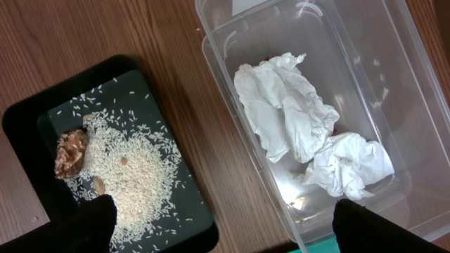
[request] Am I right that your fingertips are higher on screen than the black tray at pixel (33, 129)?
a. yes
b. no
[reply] b
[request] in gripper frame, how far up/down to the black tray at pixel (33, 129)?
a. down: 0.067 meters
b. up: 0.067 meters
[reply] a
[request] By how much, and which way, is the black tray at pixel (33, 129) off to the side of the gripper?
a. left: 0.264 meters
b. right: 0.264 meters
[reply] a
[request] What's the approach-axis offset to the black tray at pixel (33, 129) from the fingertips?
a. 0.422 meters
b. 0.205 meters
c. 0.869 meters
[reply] b
